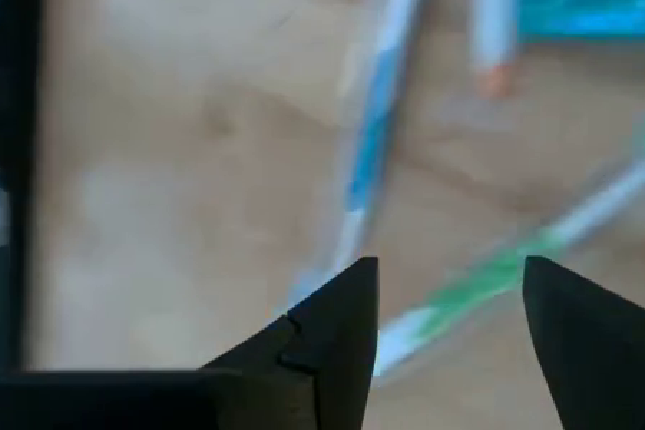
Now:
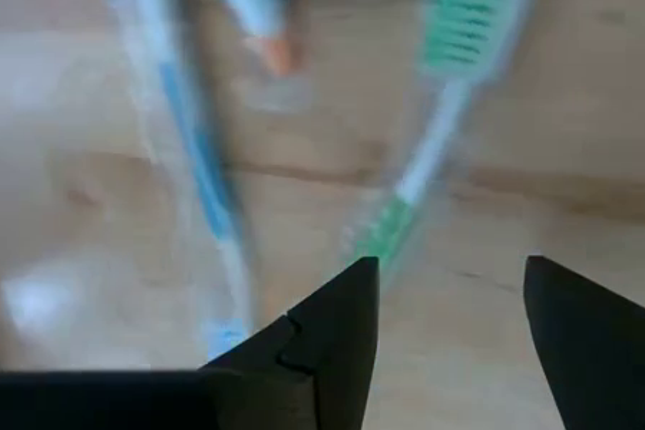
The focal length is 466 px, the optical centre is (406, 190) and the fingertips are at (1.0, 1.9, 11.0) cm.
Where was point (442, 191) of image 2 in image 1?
[595, 242]
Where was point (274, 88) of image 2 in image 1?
[468, 107]
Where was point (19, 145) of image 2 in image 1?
[188, 64]
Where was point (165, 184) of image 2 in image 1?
[329, 147]
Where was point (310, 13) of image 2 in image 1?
[538, 64]
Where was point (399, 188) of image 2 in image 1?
[553, 226]
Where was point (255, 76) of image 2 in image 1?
[453, 92]
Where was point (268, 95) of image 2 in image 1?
[456, 110]
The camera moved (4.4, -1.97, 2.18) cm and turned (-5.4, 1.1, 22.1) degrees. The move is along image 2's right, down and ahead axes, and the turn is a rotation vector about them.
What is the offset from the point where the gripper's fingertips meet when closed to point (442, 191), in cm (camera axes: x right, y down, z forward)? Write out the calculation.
Same point in image 1: (595, 242)
Lens distortion: small
With the camera's turn undone = (595, 242) rotated by (5.4, -1.1, -22.1) degrees = (582, 126)
Disparity in x = 582 − 442 = 140 px
Pixels from centre = 582 − 406 = 176 px
Depth = (focal length × move right − pixels from centre × move ahead) ÷ disparity = (466 × 4.4 − 176 × 2.18) ÷ 140 = (2050.4 − 383.68) ÷ 140 = 1666.72 ÷ 140 = 11.9 cm
Right of the camera = (x − centre x) × depth ÷ focal length = (442 − 406) × 11.9 ÷ 466 = 0.9 cm
Down from the camera = (y − centre y) × depth ÷ focal length = (191 − 190) × 11.9 ÷ 466 = 0.0 cm
From the fingertips = (right, down, depth) − fingertips = (0.9, 0.0, 11.9) − (1.0, 1.9, 11.0) = (-0.1, -1.9, 0.9) cm
Between the fingers? no
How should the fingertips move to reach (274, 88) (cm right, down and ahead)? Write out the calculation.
Same point in image 1: (468, 107)
Lens distortion: small
With the camera's turn undone = (468, 107) rotated by (5.4, -1.1, -22.1) degrees = (415, 46)
Disparity in x = 415 − 274 = 141 px
Pixels from centre = 415 − 406 = 9 px
Depth = (focal length × move right − pixels from centre × move ahead) ÷ disparity = (466 × 4.4 − 9 × 2.18) ÷ 141 = (2050.4 − 19.62) ÷ 141 = 2030.78 ÷ 141 = 14.4 cm
Right of the camera = (x − centre x) × depth ÷ focal length = (274 − 406) × 14.4 ÷ 466 = -4.1 cm
Down from the camera = (y − centre y) × depth ÷ focal length = (88 − 190) × 14.4 ÷ 466 = -3.2 cm
From the fingertips = (right, down, depth) − fingertips = (-4.1, -3.2, 14.4) − (1.0, 1.9, 11.0) = (-5.1, -5.1, 3.4) cm
Between the fingers? no
